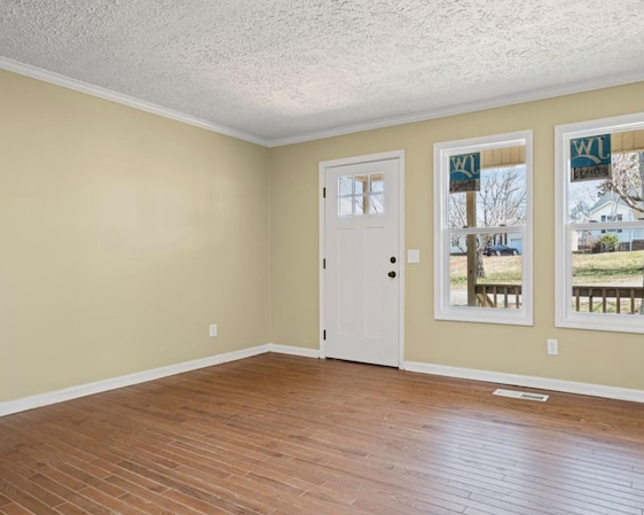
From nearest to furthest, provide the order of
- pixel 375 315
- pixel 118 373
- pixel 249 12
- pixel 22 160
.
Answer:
pixel 249 12
pixel 22 160
pixel 118 373
pixel 375 315

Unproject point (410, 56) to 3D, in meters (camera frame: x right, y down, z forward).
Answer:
(0.65, -1.47, 3.46)

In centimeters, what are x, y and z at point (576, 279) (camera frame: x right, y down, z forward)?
(223, 19, 407)

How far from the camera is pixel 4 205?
3.49 m

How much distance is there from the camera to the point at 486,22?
9.66 feet

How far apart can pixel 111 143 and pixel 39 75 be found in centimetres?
74

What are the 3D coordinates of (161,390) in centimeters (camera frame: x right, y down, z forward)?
(-142, 118, 415)

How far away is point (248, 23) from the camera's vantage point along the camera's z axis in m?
2.96

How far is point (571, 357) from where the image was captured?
401cm

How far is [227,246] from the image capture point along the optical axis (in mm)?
5407

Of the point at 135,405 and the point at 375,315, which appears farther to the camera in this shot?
the point at 375,315

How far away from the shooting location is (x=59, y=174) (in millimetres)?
3843

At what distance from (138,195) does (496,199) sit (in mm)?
3409

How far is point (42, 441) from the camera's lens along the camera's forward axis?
2963 mm

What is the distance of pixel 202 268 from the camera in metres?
5.10

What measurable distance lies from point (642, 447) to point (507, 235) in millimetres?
2122

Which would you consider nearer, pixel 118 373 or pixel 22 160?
pixel 22 160

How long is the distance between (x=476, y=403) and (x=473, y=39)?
270 centimetres

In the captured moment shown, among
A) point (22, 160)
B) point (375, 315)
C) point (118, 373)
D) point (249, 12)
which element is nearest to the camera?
point (249, 12)

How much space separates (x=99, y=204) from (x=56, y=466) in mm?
2271

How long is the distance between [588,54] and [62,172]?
416 centimetres

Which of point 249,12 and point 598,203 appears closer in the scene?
point 249,12

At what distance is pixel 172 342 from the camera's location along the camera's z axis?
15.6ft
